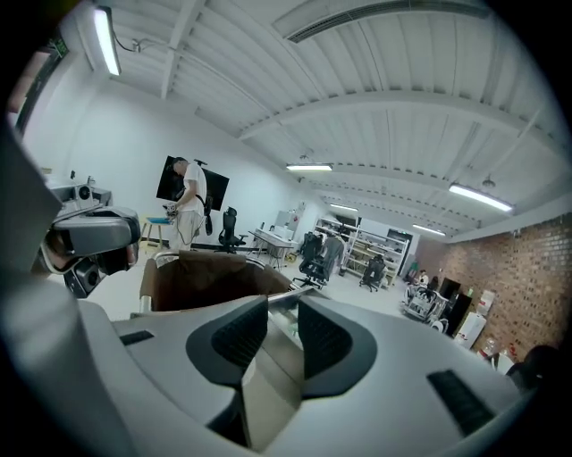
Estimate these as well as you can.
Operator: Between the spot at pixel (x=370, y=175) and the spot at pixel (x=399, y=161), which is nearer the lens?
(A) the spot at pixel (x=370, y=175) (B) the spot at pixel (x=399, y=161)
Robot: B
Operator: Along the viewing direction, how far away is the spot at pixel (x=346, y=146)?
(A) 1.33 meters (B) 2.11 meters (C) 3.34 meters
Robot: B
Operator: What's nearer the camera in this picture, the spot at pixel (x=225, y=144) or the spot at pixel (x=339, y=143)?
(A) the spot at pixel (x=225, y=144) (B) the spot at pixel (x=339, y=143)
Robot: B
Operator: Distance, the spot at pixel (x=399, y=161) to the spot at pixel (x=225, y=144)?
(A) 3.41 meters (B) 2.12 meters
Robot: A
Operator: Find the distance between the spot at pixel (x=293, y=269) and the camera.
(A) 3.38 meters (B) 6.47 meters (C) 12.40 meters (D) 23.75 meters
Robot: A
